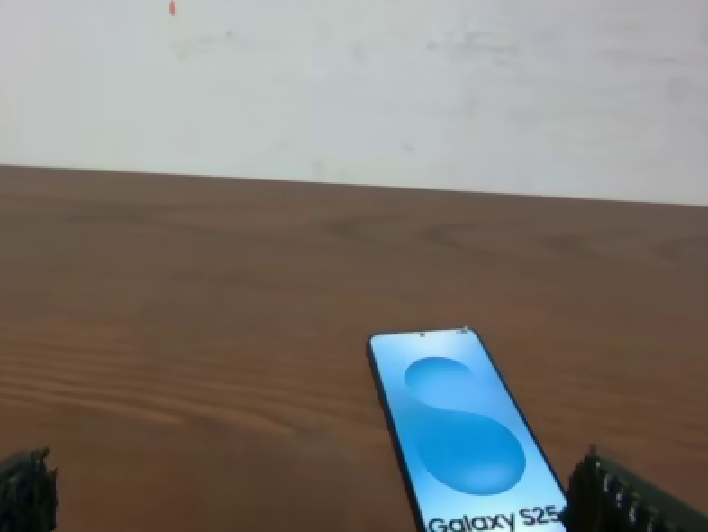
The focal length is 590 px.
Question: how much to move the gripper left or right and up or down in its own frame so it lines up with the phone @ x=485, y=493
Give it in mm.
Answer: Shift 83 millimeters right and 147 millimeters down.

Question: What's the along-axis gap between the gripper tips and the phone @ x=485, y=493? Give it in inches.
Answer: Approximately 5.5 inches.

